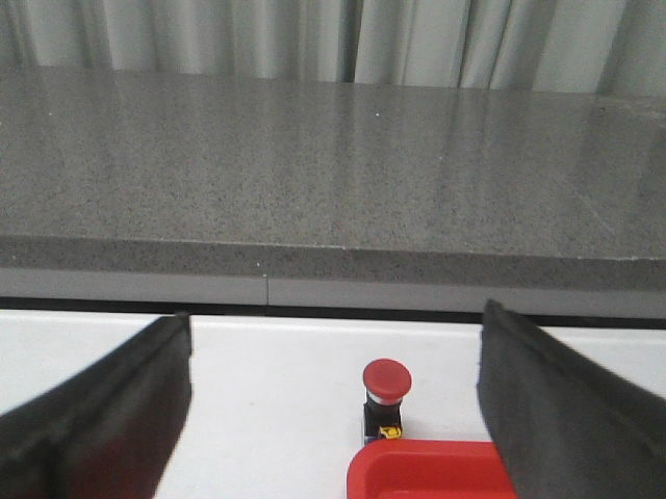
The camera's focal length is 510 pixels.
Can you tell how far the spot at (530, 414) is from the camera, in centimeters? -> Maybe 9.3 cm.
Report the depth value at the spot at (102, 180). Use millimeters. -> I'd estimate 622 mm.
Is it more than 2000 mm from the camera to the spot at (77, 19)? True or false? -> False
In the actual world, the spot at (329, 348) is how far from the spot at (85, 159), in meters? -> Close to 0.411 m.
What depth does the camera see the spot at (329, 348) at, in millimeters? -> Approximately 529 mm.
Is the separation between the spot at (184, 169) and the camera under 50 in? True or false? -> True
